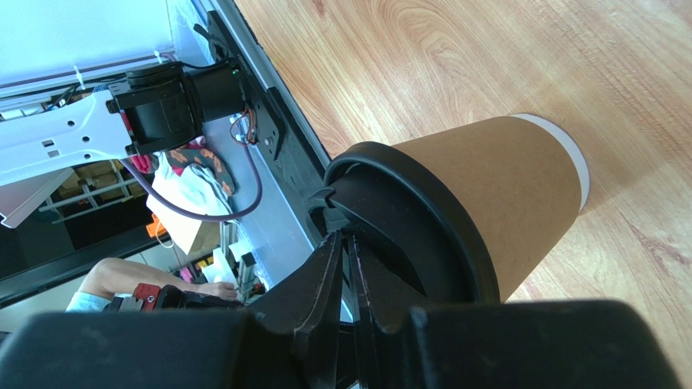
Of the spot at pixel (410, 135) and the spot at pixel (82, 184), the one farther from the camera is the spot at pixel (82, 184).
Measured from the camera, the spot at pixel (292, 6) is 13.0 inches away.
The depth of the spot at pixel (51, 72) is 26.9 inches.
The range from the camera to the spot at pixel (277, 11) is 14.0 inches.
